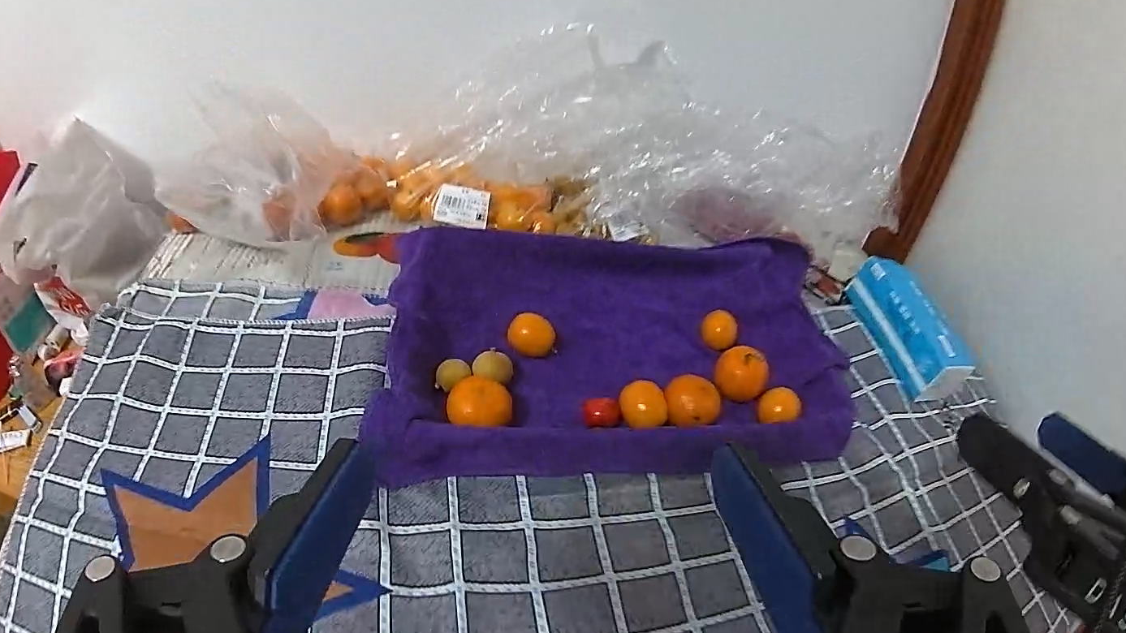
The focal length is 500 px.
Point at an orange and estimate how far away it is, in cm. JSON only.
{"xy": [743, 369], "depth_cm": 34.5}
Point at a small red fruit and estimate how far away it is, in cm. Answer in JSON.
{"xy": [602, 409], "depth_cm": 31.6}
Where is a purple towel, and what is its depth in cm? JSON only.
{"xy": [625, 310], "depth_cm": 42.3}
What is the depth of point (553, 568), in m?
0.250
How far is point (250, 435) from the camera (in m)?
0.275
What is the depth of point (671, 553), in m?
0.264
